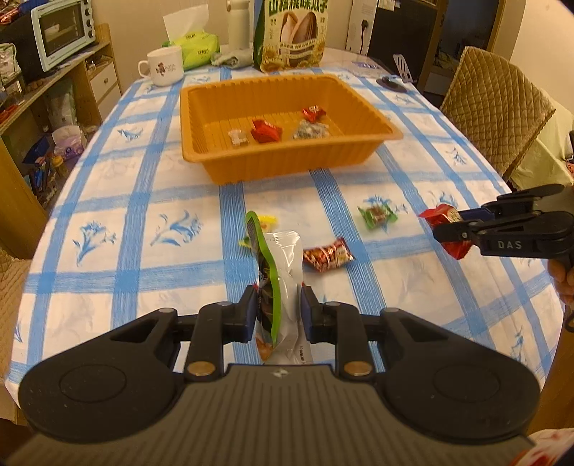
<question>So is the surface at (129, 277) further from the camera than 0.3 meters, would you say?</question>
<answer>No</answer>
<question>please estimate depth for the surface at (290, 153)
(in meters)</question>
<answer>0.299</answer>
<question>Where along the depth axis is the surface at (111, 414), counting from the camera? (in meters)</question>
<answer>0.037</answer>
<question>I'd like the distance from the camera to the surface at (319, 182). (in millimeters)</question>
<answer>336</answer>
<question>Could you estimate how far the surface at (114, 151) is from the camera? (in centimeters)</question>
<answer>36.6</answer>
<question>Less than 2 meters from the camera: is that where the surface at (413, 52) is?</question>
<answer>Yes</answer>
